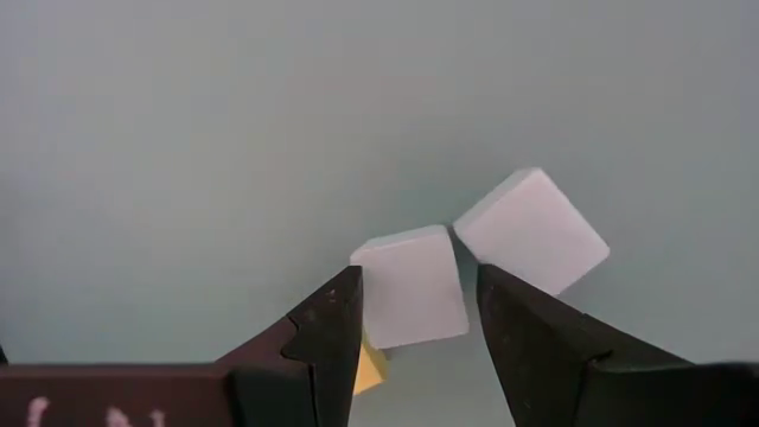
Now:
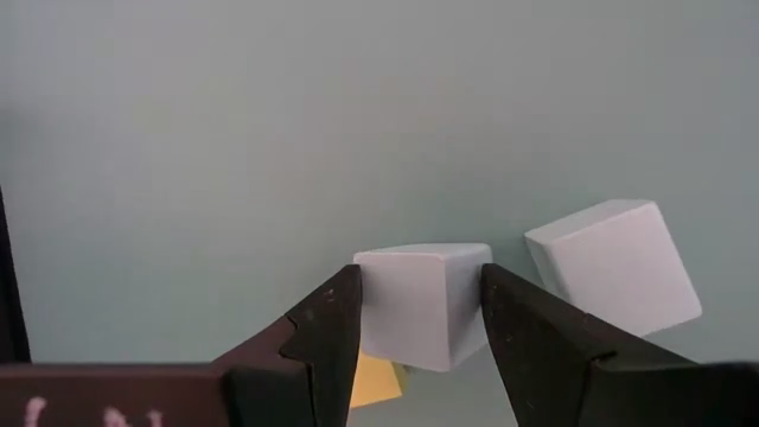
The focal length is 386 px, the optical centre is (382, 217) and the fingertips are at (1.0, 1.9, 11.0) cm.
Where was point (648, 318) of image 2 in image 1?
[563, 268]
